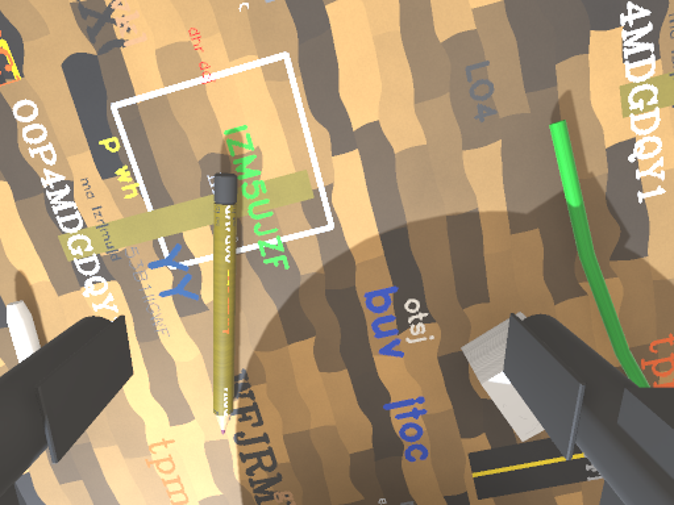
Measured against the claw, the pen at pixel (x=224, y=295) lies left.
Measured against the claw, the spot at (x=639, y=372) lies right.
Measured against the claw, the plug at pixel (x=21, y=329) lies left.
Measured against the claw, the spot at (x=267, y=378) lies left.
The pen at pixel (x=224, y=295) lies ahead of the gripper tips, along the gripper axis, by 6.2 centimeters.
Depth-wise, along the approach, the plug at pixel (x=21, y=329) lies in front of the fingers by 6.7 centimeters.
